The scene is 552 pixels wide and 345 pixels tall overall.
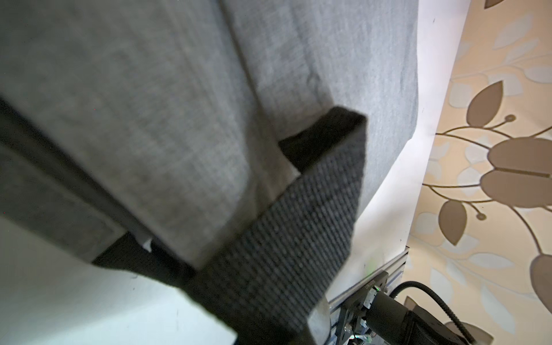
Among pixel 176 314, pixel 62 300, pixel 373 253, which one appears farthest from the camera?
pixel 373 253

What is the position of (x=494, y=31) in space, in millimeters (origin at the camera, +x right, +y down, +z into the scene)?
(563, -336, 492)

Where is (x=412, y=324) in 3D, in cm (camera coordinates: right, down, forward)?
(21.1, 22.0, 29.5)

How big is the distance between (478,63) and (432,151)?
23.3cm

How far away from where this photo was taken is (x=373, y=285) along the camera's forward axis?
369 millimetres

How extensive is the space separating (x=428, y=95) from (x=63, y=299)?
552 mm

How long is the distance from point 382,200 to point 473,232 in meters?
0.364

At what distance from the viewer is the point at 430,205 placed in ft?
1.824

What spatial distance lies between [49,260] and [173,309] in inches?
2.69

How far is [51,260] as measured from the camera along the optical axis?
79 mm

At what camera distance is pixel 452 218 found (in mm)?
520

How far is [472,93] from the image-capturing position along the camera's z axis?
0.512 meters

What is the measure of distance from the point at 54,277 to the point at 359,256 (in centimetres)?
34.3

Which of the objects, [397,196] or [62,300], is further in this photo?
[397,196]

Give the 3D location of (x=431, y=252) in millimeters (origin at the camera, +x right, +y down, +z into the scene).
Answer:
(444, 216, 546)

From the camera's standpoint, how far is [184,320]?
0.411ft

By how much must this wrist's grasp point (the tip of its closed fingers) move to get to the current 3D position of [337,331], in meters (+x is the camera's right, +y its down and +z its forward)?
(0.095, 0.180, 0.201)

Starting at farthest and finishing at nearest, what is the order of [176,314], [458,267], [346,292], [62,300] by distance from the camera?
[458,267]
[346,292]
[176,314]
[62,300]

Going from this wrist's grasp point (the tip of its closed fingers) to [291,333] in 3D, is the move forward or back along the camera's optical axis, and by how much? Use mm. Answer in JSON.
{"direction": "back", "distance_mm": 36}

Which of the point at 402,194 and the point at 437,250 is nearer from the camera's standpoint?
the point at 402,194

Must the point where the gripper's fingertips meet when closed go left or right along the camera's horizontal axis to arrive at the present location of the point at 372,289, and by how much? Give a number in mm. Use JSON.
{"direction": "right", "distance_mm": 179}

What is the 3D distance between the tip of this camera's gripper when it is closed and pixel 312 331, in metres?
0.064

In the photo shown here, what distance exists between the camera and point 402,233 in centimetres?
49.1

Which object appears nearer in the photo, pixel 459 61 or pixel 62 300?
pixel 62 300

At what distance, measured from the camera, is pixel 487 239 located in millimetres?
472

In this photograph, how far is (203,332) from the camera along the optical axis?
0.137m

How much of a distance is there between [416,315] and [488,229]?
0.359 metres
